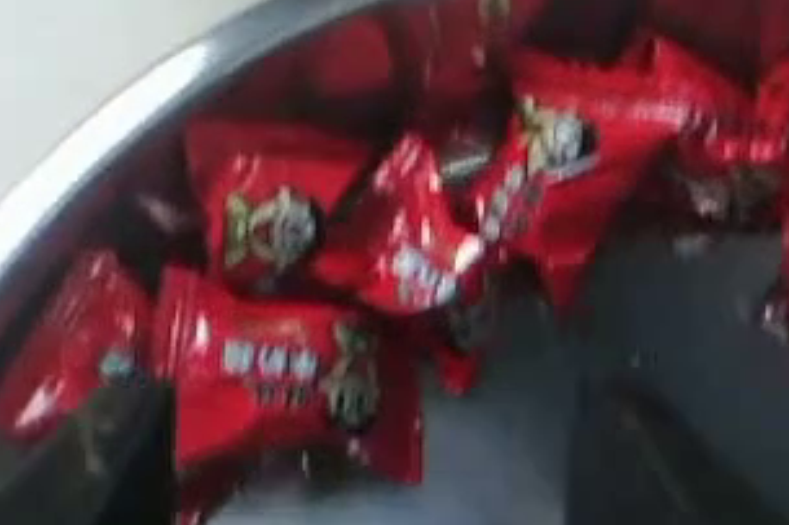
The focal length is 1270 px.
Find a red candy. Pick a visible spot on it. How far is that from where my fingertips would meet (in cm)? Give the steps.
Where the fingertips would meet: at (378, 465), depth ~ 12.0 cm
Red candy: at (86, 342), depth ~ 18.9 cm
Ahead = object depth - fingertip depth = 18.9 - 12.0 = 6.9 cm
Right of the fingertips ~ -4.4 cm
Down from the fingertips ~ 0.0 cm
Straight-line distance = sqrt(ahead**2 + right**2 + down**2) = sqrt(6.9**2 + (-4.4)**2 + 0.0**2) = 8.2 cm
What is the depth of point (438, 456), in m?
0.202
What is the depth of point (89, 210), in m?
0.192
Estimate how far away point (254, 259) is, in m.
0.195
